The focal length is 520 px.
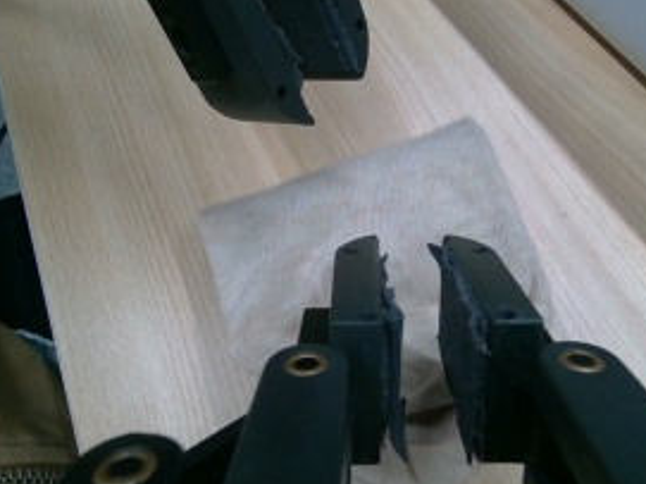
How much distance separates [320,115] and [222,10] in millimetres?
98

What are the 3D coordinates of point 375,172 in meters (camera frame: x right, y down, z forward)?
(0.018, -0.023, 0.171)

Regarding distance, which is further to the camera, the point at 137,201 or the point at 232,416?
the point at 137,201

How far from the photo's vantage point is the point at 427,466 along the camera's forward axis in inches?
4.99

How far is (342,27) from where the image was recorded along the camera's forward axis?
0.12 m

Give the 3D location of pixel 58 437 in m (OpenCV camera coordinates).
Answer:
(-0.091, 0.068, 0.187)

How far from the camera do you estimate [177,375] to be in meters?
0.15

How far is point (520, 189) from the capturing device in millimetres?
170

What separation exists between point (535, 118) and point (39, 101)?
0.19m

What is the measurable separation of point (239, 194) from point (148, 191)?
0.03 meters

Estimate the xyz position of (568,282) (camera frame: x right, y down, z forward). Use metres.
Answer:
(0.075, 0.012, 0.153)

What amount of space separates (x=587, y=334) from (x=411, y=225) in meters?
0.06

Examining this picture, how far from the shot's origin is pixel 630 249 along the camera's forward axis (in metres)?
0.15

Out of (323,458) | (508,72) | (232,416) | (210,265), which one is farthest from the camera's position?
(508,72)

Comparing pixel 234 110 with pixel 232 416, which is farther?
pixel 232 416

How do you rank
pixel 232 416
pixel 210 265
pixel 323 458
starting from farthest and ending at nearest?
pixel 210 265 → pixel 232 416 → pixel 323 458

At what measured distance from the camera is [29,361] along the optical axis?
0.712 ft

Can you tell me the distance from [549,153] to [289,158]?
0.09m

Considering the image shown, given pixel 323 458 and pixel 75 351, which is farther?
pixel 75 351

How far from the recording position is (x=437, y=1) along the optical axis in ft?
0.71

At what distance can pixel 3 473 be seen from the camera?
0.17 m

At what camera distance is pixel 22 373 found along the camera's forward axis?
0.21m

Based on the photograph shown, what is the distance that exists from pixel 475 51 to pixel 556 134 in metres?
0.05
